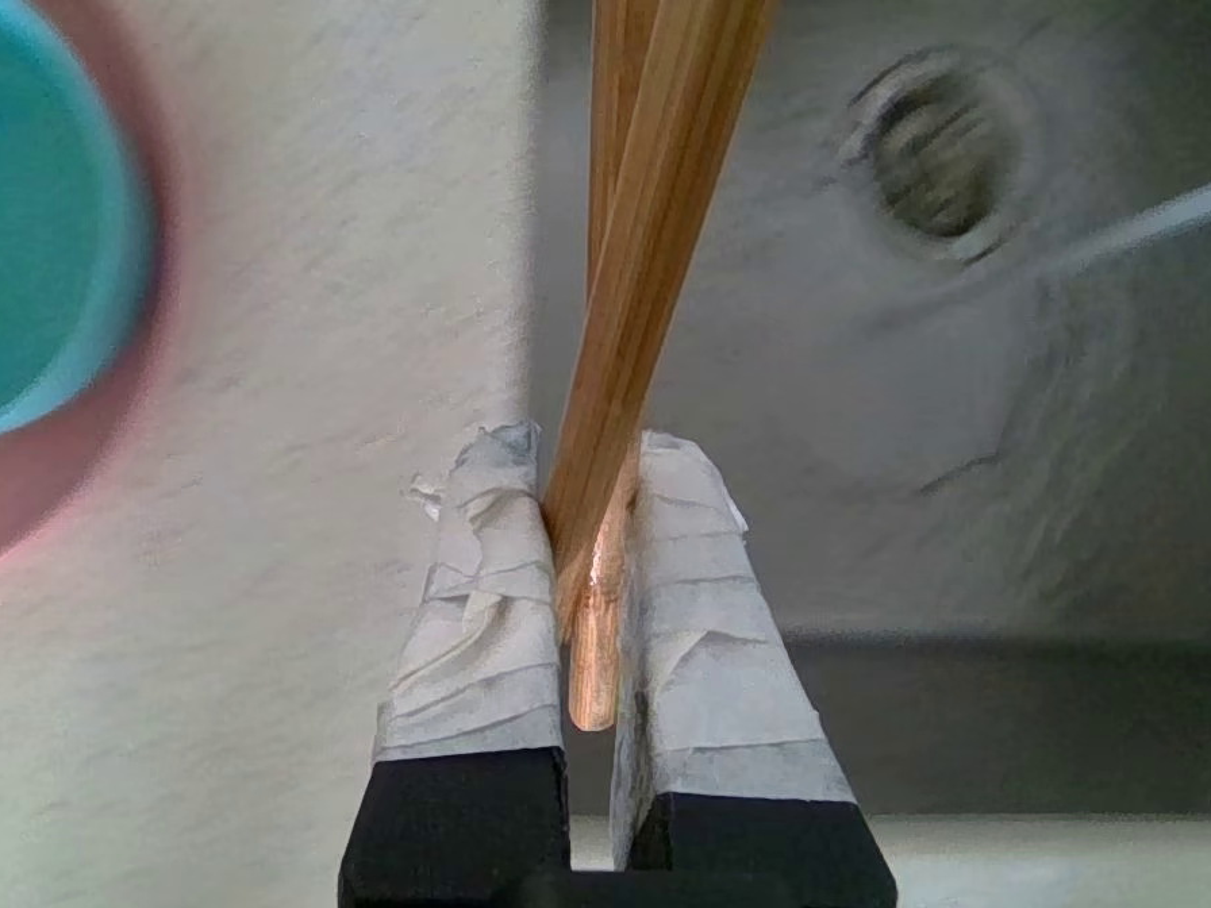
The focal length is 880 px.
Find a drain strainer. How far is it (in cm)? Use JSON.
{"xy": [944, 133], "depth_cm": 52.6}
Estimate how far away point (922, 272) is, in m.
0.525
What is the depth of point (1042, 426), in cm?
52.8
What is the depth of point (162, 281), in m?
0.252
